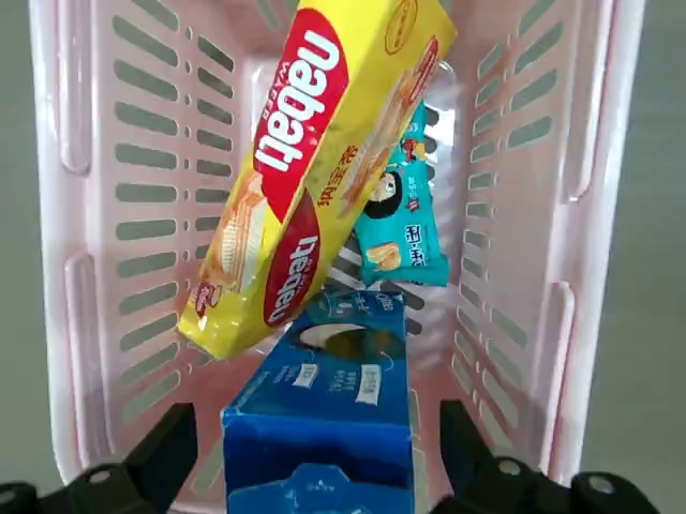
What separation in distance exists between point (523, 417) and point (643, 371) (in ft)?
0.621

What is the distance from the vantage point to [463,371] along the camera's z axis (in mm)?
253

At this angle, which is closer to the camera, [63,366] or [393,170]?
[63,366]

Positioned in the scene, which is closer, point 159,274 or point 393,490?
point 393,490

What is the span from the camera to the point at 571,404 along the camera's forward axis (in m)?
0.142

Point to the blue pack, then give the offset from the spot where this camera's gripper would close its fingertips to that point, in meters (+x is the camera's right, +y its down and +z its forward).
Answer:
[322, 412], offset (0.002, -0.007, -0.027)

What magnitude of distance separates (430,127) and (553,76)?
0.130m

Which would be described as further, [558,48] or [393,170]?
[393,170]

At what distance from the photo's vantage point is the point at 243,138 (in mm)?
287

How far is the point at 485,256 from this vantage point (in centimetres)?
22.4

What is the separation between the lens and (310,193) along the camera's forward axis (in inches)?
7.74

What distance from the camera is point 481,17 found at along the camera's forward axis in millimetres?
217

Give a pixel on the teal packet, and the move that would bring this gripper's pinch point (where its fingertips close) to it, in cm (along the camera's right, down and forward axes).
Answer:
(403, 220), offset (4.4, -7.8, 9.5)

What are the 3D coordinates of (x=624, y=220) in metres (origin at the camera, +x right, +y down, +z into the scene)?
(0.189, -0.026, 0.277)

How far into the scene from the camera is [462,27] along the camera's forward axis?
0.236m

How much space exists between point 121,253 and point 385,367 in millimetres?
123

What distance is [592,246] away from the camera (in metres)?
0.135

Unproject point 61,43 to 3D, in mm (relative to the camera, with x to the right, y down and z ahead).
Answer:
(-100, -76, 145)

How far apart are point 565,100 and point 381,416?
12.4 centimetres
